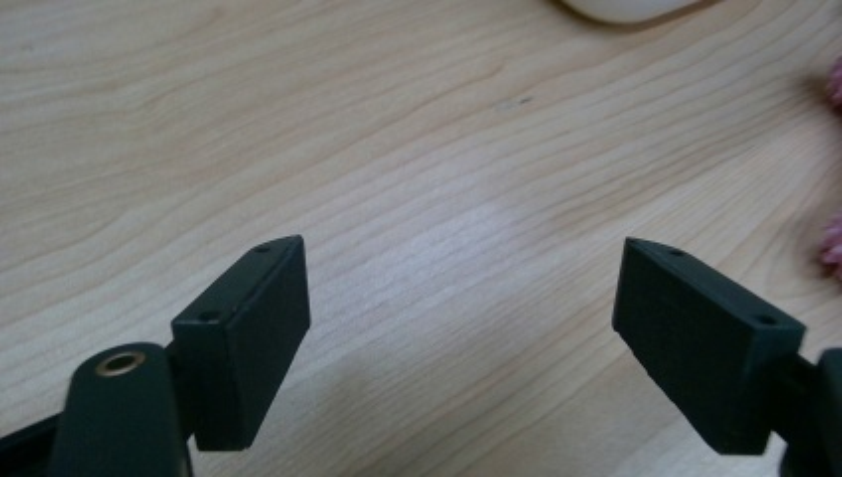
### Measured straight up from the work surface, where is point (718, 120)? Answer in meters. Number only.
0.000

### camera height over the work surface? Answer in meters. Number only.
0.125

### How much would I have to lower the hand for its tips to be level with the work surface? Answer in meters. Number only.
0.022

